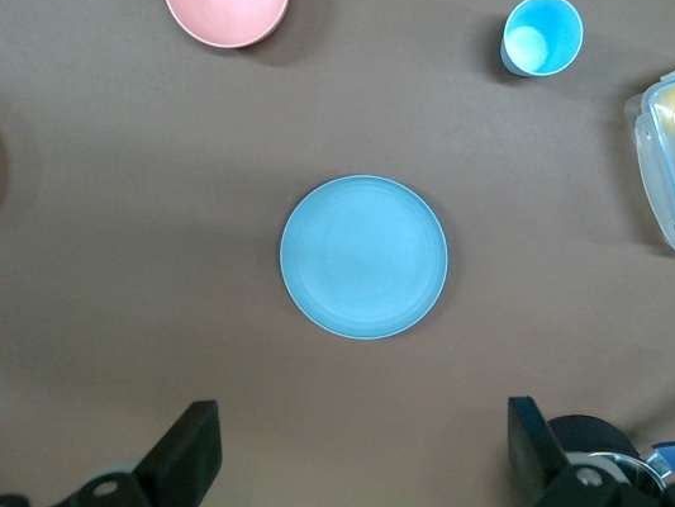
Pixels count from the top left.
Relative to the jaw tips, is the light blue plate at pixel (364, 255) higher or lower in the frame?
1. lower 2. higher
2.

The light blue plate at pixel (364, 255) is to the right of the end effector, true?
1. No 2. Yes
1.

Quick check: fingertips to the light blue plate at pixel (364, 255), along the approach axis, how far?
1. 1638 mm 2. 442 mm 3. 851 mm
2.

